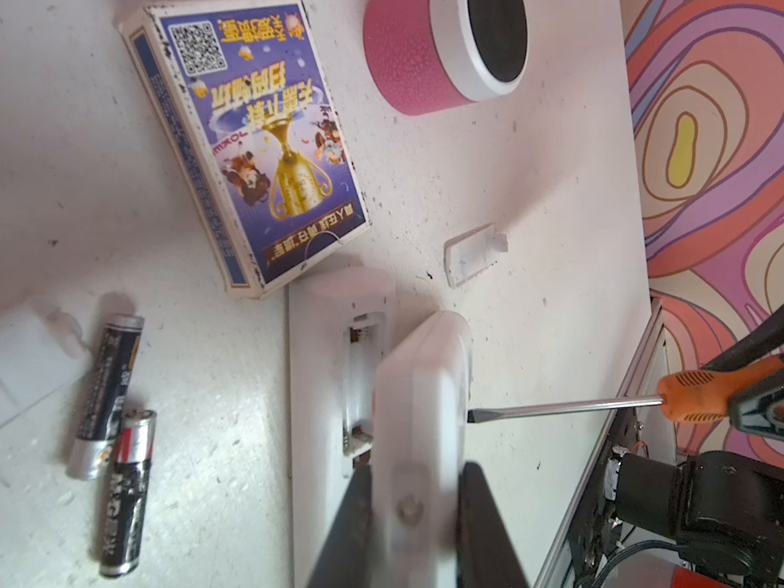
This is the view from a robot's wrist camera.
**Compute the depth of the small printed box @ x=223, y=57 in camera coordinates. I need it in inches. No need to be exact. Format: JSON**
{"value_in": 6}

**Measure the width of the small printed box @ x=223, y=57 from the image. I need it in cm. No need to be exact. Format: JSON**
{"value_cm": 6}

